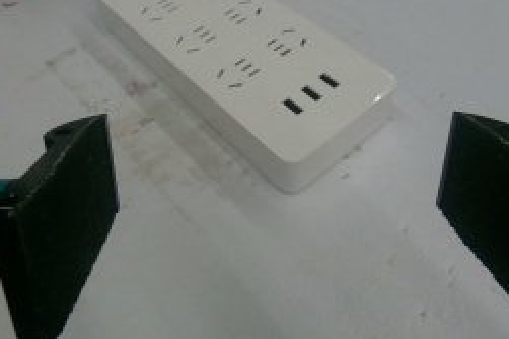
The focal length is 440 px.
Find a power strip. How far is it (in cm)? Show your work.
Location: (240, 47)
Opposite edges: (191, 106), (284, 6)
Size in pixels = √((284 − 191)² + (106 − 6)²) = 137 px
Physical size ≈ 9.0 cm
Distance = focal length × physical size / size in pixels = 440 × 9.0 / 137 = 28.9 cm
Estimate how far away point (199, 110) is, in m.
0.272
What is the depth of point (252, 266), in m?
0.219
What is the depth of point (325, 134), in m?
0.226
